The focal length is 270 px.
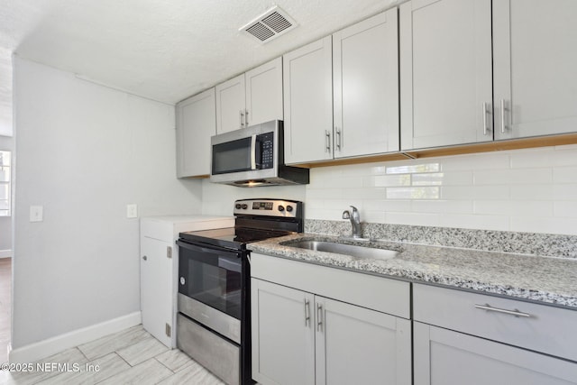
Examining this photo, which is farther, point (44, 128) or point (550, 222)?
point (44, 128)

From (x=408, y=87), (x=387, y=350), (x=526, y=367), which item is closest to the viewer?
(x=526, y=367)

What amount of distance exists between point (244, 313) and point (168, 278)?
0.86 m

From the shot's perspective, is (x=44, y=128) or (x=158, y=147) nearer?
(x=44, y=128)

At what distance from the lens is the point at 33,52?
74.4 inches

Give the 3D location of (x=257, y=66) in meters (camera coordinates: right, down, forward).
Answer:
(-0.24, -0.98, 2.09)

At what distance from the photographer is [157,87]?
2457 mm

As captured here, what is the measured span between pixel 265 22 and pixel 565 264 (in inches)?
74.7

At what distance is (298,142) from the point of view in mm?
1810

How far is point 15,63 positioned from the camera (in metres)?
1.93

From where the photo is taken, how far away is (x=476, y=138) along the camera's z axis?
3.96 feet

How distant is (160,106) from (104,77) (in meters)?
0.59

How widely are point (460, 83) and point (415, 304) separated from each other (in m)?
1.02

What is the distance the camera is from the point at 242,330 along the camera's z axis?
163 cm

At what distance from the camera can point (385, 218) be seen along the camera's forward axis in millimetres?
1770

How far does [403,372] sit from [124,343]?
2.20 meters

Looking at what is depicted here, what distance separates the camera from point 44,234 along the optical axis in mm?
2051

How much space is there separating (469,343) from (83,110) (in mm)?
2979

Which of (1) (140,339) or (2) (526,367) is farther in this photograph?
(1) (140,339)

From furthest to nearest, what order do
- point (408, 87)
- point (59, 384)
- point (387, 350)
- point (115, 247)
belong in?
1. point (115, 247)
2. point (59, 384)
3. point (408, 87)
4. point (387, 350)

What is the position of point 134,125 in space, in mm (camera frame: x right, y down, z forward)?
(-1484, -644, 2588)

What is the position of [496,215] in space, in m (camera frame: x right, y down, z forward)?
(1.09, 0.12, 1.40)

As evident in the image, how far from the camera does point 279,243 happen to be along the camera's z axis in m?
1.69
